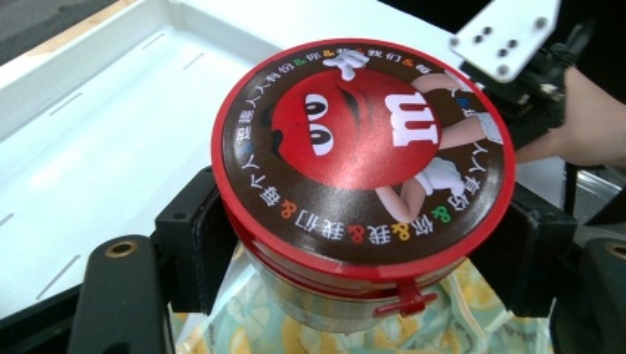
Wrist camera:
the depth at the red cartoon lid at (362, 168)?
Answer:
6.8 cm
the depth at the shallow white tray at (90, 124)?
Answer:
29.3 cm
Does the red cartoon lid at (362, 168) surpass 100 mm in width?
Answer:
no
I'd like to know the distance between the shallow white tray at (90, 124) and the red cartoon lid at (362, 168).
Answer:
31.5 cm
